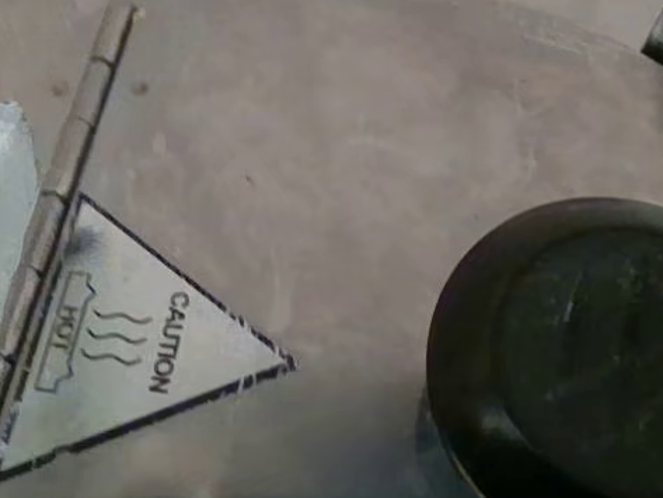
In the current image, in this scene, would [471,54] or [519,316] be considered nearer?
[519,316]

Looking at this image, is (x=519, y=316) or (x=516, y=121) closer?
(x=519, y=316)

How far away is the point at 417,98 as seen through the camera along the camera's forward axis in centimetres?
15.7

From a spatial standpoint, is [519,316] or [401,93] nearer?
[519,316]

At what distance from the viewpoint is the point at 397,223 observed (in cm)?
14.6

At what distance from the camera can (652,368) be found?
10.7cm

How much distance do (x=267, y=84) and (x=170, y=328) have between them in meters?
0.05

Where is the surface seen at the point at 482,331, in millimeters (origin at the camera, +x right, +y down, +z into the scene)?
(18, 10, 110)

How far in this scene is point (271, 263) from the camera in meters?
0.14

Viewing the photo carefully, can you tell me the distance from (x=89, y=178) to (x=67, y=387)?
0.115 feet

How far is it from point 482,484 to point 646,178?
0.07 metres

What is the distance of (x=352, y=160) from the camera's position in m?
0.15

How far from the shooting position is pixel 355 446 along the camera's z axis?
0.13 m

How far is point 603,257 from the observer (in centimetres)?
11.3

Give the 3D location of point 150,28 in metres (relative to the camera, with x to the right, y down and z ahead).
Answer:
(-0.033, -0.040, 0.161)

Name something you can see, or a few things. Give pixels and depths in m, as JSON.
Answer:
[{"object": "stainless lid", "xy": [303, 86], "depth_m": 0.157}]

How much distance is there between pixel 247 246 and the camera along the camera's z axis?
143 mm

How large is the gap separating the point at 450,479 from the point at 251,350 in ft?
0.11
